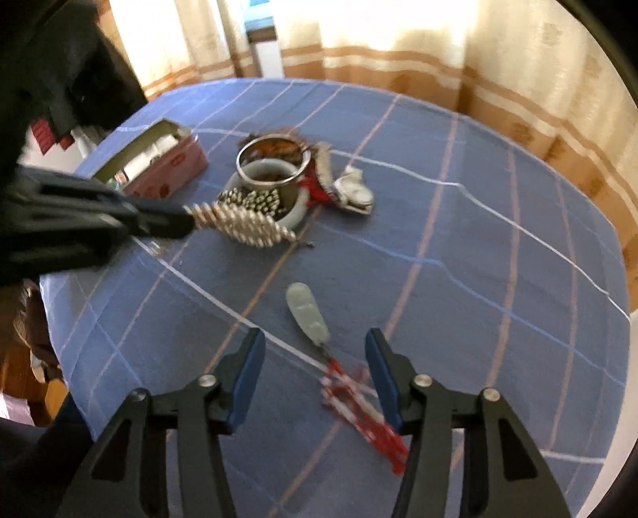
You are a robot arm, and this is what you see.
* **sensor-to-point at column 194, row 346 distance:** 152 mm
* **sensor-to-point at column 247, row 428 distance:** 124 mm
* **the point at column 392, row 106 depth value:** 268 mm
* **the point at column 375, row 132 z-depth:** 241 mm
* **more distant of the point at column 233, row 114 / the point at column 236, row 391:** the point at column 233, row 114
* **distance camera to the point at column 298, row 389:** 134 mm
